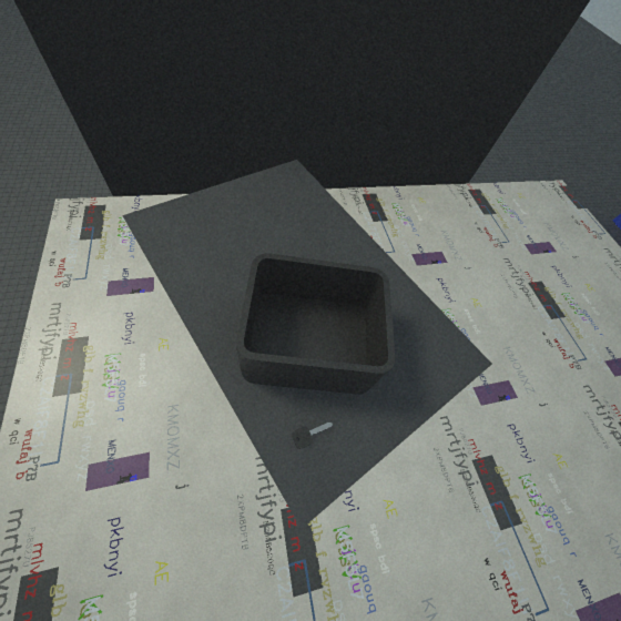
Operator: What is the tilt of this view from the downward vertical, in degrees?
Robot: Approx. 31°.
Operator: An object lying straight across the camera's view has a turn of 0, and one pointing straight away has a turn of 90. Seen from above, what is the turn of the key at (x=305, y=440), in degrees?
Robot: Approx. 24°.
